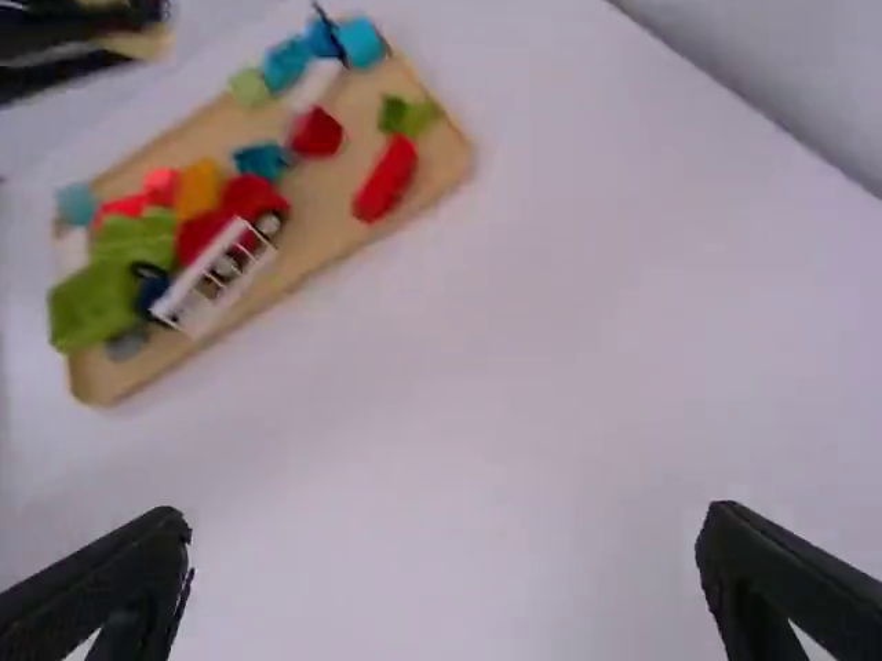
Q: How far is the wooden tray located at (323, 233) from the end of the gripper fingers?
A. 57.8 cm B. 37.4 cm C. 89.2 cm
A: B. 37.4 cm
